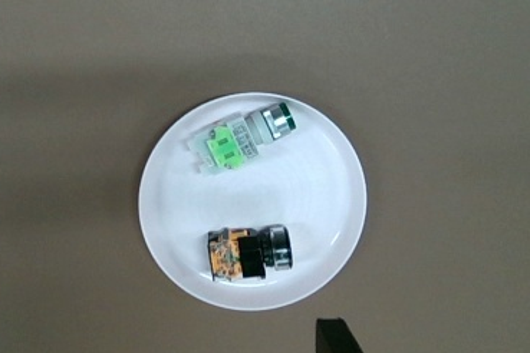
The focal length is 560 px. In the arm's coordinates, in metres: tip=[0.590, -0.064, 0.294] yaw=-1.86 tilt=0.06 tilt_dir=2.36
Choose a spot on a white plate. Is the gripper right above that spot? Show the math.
White plate: at (305, 187)
Where the gripper would land: (181, 141)
Gap right in the picture ≈ 0.102 m
Gap up in the picture ≈ -0.040 m
Picture right, in the arm's axes = (cos(yaw), sin(yaw)) = (cos(-1.86), sin(-1.86)) = (-0.285, -0.958)
Picture up, in the arm's axes = (-sin(yaw), cos(yaw)) = (0.958, -0.285)
Move = gap right * picture right + gap up * picture up = 0.102 * (-0.285, -0.958) + (-0.040) * (0.958, -0.285) = (-0.067, -0.086) m
New position = tip + move = (0.590, -0.064) + (-0.067, -0.086) = (0.523, -0.150) m
Distance to move = sqrt((-0.067)^2 + (-0.086)^2) = 0.109 m
Lined up (within 0.02 m)? 0.109 >= 0.02, so no
